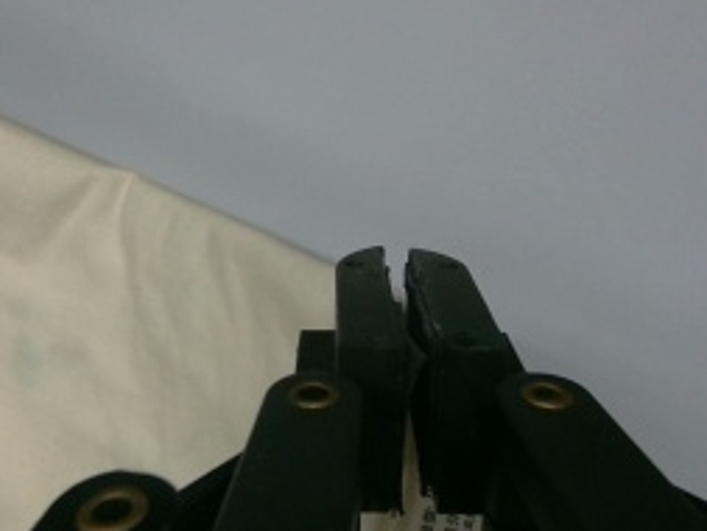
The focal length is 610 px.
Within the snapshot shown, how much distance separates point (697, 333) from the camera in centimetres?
20.1

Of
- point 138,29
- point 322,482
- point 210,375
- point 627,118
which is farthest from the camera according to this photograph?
point 138,29

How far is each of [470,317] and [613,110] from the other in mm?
190

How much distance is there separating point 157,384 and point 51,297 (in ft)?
0.17

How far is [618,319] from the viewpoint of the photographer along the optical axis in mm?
203

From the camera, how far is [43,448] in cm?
18.6

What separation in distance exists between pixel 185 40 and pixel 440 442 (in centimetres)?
23.5

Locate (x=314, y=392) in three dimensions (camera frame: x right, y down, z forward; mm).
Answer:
(-5, 16, 74)

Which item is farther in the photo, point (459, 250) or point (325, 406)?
point (459, 250)

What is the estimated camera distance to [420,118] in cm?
24.1

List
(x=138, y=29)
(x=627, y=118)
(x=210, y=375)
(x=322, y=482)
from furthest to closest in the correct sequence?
1. (x=138, y=29)
2. (x=627, y=118)
3. (x=210, y=375)
4. (x=322, y=482)

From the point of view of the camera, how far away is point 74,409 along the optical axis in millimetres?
192

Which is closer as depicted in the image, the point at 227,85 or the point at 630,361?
the point at 630,361

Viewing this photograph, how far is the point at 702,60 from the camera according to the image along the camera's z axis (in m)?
0.25

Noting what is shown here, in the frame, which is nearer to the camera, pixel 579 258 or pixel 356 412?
pixel 356 412

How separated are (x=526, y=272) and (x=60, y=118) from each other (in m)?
0.19

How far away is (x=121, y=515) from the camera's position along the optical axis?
0.196 feet

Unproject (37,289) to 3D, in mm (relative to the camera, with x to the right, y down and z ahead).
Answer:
(-111, 8, 210)

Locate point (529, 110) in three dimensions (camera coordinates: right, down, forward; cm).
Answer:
(7.0, -6.2, 24.2)

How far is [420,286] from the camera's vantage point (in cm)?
9.8

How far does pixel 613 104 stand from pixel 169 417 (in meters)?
0.20

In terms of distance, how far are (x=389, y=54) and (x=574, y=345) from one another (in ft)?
0.46

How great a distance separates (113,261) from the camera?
0.702 feet
